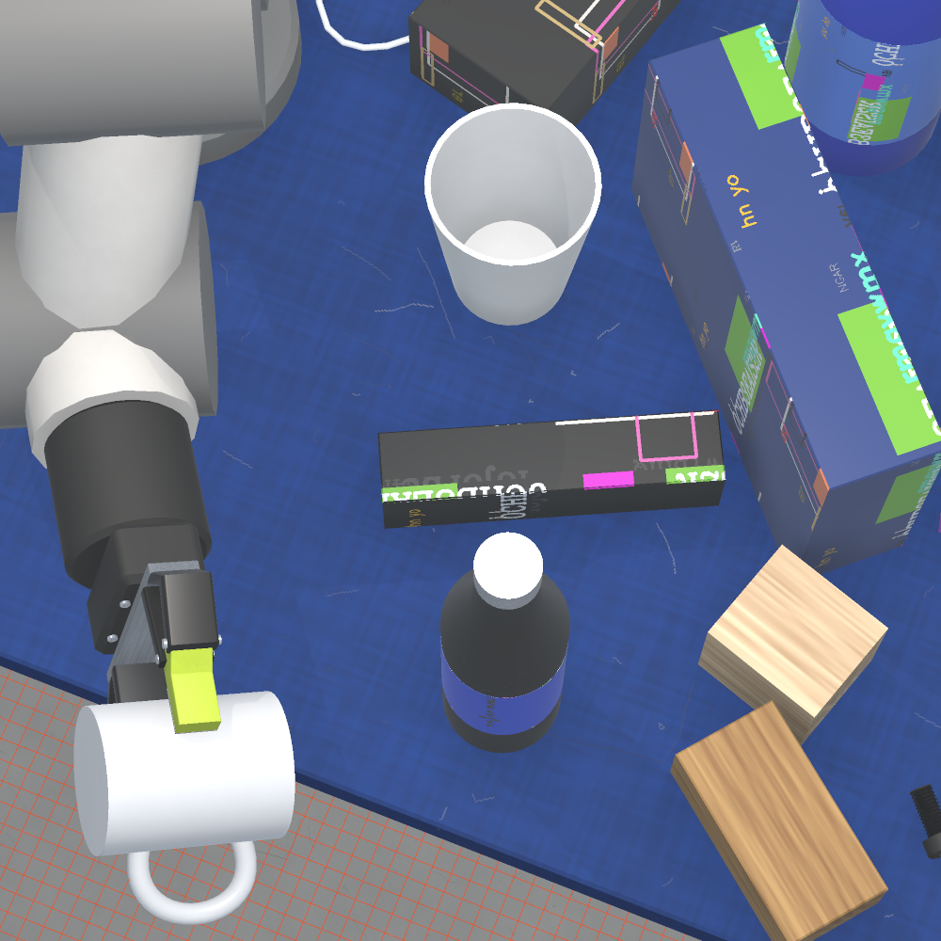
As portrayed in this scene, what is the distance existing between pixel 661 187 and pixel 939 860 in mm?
367

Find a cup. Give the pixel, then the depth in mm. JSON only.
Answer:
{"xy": [512, 208], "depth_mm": 1539}

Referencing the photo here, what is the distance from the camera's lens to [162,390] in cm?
138.9

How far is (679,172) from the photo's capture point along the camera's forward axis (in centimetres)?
142.9

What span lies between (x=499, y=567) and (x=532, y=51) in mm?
369

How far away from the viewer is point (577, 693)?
1.473 metres

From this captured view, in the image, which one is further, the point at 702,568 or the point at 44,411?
the point at 702,568

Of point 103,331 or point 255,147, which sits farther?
point 255,147

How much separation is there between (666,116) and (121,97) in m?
0.289

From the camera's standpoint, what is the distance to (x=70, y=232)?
1351mm

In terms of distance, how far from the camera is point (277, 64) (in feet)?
5.070

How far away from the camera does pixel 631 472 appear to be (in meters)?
1.464

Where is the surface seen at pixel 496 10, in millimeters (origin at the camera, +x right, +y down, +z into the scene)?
(14, -241, 1521)

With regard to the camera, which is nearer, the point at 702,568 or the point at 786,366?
the point at 786,366

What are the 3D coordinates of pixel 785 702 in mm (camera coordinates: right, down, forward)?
(154, 113, 1421)

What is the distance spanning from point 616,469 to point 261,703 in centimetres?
24.6

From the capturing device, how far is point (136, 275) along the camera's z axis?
137.4 cm

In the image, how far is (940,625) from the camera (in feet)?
4.871
